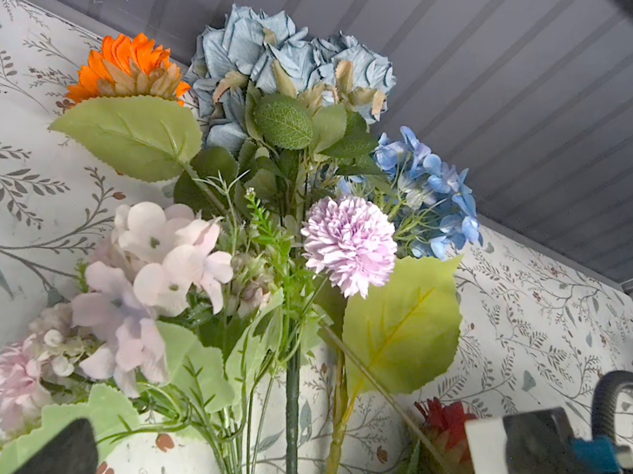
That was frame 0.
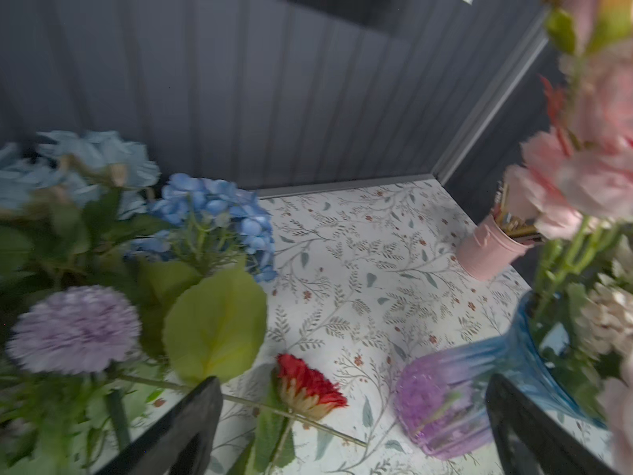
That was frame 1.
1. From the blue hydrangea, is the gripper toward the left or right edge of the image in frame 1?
Right.
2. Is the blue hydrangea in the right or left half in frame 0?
Right.
